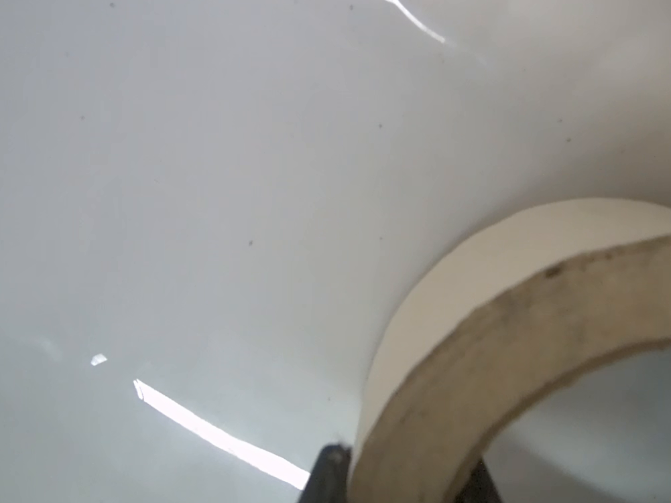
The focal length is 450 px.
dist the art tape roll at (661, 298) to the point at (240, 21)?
9.5 cm

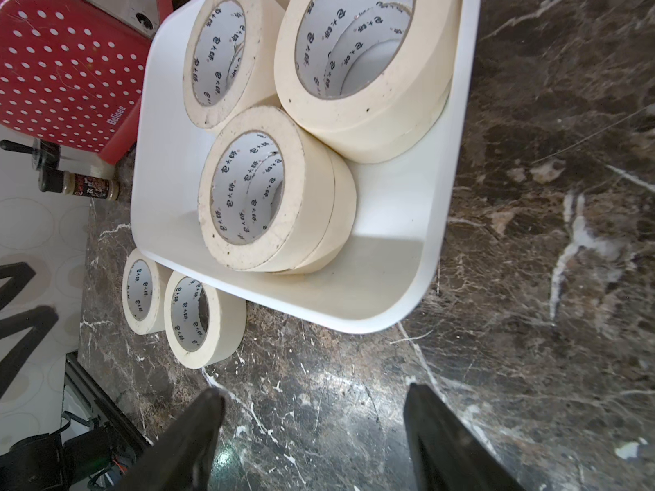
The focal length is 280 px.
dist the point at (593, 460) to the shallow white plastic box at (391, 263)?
15.1 cm

